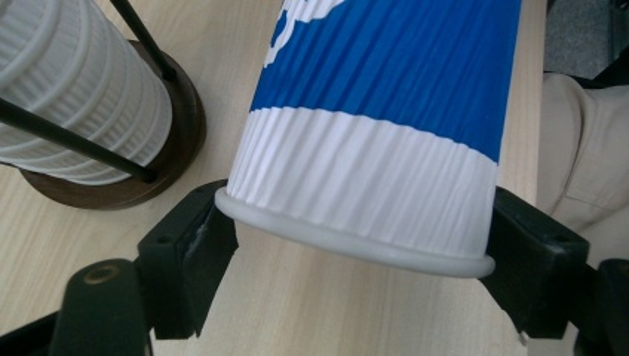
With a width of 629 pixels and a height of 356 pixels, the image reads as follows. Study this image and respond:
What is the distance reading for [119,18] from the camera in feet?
0.715

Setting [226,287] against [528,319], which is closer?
[528,319]

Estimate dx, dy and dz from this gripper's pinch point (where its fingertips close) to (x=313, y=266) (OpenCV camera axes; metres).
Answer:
(-0.010, 0.044, 0.074)

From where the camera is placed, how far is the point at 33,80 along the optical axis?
0.330 feet

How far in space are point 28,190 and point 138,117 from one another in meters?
0.096

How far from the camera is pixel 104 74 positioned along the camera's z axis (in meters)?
0.127

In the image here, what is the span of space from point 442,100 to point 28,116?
4.70 inches

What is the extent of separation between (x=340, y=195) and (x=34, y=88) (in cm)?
10.8

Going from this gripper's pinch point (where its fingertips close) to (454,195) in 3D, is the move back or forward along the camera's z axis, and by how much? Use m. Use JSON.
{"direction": "back", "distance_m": 0.049}

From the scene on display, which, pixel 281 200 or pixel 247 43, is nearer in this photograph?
pixel 281 200

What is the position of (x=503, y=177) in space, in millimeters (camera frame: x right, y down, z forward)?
(122, 0, 207)

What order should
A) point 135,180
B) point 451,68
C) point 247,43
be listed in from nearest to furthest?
point 451,68
point 135,180
point 247,43

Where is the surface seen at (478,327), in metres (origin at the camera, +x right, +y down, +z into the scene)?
(0.095, 0.086, 0.185)

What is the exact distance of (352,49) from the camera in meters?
0.061

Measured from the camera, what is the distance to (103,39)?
126 millimetres

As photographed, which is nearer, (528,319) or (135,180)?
(528,319)

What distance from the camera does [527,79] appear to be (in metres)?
0.225

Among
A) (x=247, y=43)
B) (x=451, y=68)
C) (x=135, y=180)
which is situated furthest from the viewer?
(x=247, y=43)

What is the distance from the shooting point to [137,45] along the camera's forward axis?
199 millimetres

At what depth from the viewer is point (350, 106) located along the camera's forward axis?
0.061m

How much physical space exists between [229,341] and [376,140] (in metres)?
0.162

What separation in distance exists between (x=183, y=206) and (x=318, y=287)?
0.124 meters

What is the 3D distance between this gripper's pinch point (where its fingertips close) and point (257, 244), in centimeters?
9.3

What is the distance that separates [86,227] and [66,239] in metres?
0.013

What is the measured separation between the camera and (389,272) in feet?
0.622

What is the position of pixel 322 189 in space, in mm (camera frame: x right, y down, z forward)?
(1, 2, 61)

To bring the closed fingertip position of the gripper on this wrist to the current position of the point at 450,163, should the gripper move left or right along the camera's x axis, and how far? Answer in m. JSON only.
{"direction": "right", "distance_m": 0.017}
